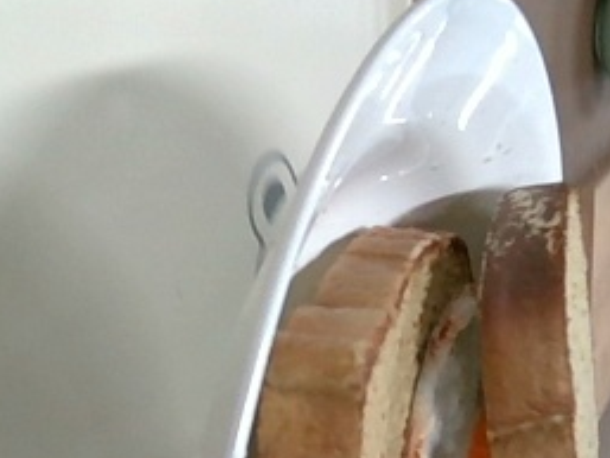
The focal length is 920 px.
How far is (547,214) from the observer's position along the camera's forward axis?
8.34 inches

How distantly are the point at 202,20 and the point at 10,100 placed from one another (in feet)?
0.296

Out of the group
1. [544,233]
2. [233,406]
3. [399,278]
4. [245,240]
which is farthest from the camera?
[245,240]

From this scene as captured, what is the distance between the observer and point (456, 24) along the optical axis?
0.665 ft

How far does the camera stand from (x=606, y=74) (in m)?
0.847

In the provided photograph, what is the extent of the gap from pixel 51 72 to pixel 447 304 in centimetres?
12.5

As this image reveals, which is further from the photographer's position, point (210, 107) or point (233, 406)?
point (210, 107)

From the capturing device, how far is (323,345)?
150mm

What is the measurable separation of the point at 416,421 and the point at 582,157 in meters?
0.652

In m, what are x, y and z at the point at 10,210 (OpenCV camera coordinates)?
(-0.077, -0.005, 0.239)

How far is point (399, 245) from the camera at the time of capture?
19.4 centimetres

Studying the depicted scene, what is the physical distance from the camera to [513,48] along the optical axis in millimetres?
229

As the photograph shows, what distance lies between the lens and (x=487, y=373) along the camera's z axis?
19.7cm

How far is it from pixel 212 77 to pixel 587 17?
546 millimetres

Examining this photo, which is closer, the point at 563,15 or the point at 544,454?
the point at 544,454

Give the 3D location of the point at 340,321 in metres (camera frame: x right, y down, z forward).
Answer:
(0.006, 0.016, 0.159)

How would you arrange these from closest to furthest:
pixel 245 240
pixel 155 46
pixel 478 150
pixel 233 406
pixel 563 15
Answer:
pixel 233 406, pixel 478 150, pixel 155 46, pixel 245 240, pixel 563 15

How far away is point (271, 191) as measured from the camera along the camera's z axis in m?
0.354

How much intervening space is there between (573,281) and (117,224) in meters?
0.135

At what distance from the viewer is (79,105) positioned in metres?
0.261

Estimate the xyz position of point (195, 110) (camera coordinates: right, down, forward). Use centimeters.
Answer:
(-3.6, -3.9, 30.8)

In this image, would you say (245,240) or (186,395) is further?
(245,240)

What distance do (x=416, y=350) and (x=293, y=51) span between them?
0.198m
